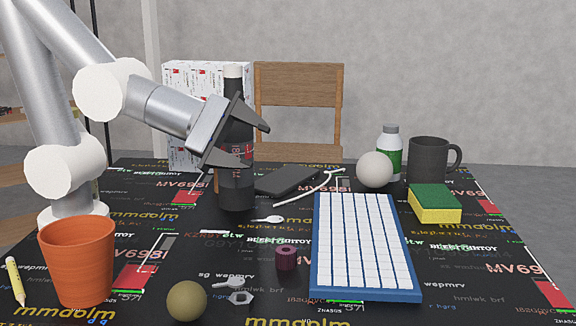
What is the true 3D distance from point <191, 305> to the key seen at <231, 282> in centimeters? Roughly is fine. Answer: 9 centimeters
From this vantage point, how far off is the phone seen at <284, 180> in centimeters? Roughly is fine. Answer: Looks like 95 centimeters.
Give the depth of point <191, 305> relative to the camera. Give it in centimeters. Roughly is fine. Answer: About 54 centimeters.
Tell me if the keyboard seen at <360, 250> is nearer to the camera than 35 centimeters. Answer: No.
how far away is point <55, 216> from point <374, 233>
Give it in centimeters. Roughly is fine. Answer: Approximately 45 centimeters.
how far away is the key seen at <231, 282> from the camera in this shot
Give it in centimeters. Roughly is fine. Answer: The depth is 63 centimeters.
